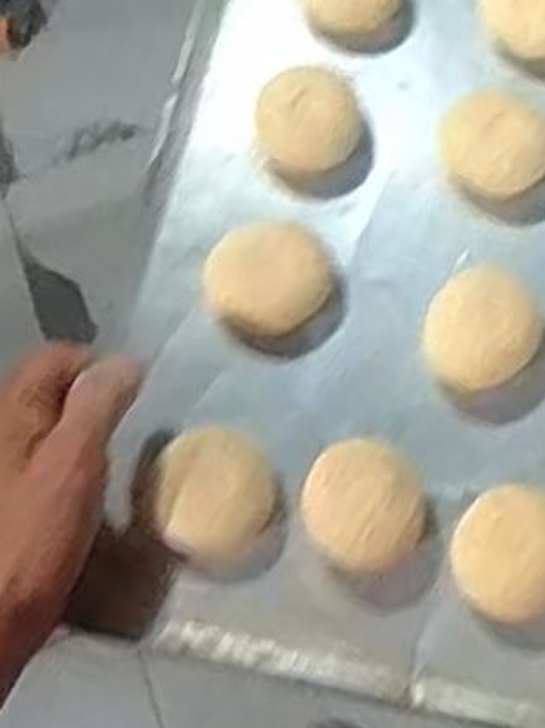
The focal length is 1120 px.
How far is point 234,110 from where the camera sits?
0.534m

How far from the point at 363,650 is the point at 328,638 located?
0.050ft

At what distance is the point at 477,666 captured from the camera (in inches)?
17.99

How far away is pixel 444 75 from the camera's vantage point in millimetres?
529

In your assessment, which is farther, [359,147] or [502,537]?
[359,147]

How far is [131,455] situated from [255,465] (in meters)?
0.065

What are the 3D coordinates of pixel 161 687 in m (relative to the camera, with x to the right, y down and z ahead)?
(-0.117, 0.348, 1.293)

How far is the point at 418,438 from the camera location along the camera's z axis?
0.489 meters

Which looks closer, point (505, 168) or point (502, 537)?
point (502, 537)

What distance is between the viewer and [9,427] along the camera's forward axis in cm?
46.6

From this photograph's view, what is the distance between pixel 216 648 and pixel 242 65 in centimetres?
26.8

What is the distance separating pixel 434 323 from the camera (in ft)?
1.594

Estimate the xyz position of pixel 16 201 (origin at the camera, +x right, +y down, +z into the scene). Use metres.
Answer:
(-0.352, -0.228, 1.576)

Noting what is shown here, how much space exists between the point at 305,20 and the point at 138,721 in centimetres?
93.4

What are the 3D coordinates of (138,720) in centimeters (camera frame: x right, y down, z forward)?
(-14.0, 37.9, 128.3)

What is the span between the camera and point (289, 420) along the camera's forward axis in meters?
0.504

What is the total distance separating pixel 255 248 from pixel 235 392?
6.5 centimetres

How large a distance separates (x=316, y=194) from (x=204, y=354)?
0.092 m

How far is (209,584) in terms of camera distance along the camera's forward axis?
485 millimetres

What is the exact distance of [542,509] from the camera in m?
0.444
